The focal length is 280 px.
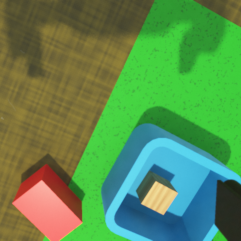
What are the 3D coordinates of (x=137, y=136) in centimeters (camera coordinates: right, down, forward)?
(1.7, 1.6, 27.2)

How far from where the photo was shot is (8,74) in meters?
0.263

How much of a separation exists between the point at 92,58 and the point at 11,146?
12.2 cm

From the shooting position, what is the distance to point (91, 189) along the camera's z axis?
0.303m

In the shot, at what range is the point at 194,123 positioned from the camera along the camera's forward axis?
0.303 meters

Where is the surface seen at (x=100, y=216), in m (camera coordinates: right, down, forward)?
(-0.023, 0.109, 0.312)

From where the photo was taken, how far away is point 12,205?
294 mm

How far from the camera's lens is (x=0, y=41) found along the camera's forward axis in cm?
25.6

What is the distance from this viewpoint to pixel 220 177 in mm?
293

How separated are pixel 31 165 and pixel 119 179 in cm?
9.7

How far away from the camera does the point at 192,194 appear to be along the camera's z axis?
0.319 meters

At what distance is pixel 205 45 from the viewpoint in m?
0.285

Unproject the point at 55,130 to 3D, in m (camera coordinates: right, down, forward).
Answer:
(-0.067, 0.010, 0.283)

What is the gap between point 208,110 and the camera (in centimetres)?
30.2
